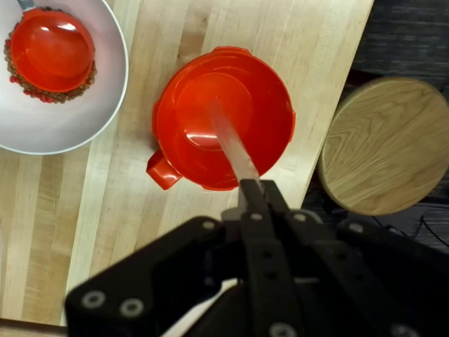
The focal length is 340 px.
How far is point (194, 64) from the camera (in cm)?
32.7
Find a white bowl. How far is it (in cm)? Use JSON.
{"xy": [25, 126], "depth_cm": 36.1}
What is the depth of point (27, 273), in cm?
45.9
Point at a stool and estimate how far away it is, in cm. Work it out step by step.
Location: (388, 144)
Edge pixels: (366, 215), (412, 78)
Span in pixels = √((412 − 366)² + (215 − 78)²) = 145 px
Physical span ≈ 32.8 cm
Distance = focal length × physical span ÷ span in pixels = 340 × 32.8 ÷ 145 = 76.9 cm
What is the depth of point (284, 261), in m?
0.10
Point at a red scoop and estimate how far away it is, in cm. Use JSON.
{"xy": [52, 48], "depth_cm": 35.1}
